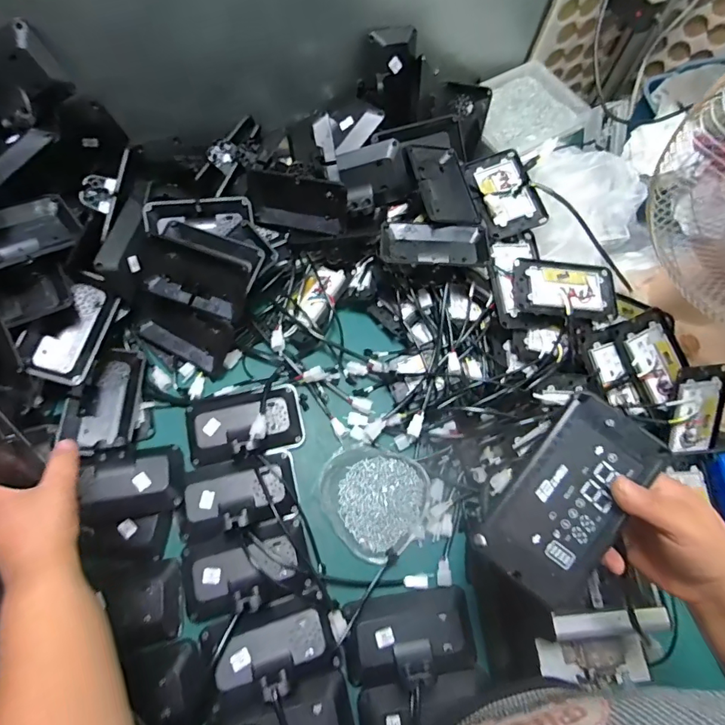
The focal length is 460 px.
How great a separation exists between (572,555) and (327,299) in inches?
19.22

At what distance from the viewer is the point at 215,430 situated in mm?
650

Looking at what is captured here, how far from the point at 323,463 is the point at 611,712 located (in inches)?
16.76

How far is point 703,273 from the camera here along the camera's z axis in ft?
1.901

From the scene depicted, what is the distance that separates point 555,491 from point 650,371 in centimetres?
41.5

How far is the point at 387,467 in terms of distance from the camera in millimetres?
659

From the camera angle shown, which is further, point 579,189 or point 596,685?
point 579,189

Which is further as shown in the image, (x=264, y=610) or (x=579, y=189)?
(x=579, y=189)

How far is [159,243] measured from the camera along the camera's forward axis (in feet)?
2.168

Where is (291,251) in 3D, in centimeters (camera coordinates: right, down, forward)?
(-11.5, -18.0, 75.3)

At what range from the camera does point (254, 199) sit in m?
0.735

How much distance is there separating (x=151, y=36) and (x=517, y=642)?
998 millimetres

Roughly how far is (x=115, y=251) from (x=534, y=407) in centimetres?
62.3

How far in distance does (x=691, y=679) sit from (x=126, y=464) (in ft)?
2.497

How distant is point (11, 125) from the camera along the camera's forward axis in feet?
1.957

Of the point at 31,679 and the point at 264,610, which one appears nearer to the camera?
the point at 31,679

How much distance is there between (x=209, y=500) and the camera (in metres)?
0.619

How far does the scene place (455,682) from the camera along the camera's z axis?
1.872 feet

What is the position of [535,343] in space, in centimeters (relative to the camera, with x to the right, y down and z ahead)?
(25.9, -2.8, 69.5)

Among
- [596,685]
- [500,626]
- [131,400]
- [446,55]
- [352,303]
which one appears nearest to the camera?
[596,685]

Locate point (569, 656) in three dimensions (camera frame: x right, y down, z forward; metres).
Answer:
(0.231, 0.328, 0.524)

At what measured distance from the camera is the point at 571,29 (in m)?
0.834

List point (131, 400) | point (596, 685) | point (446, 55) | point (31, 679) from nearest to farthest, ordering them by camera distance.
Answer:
point (31, 679) < point (596, 685) < point (131, 400) < point (446, 55)
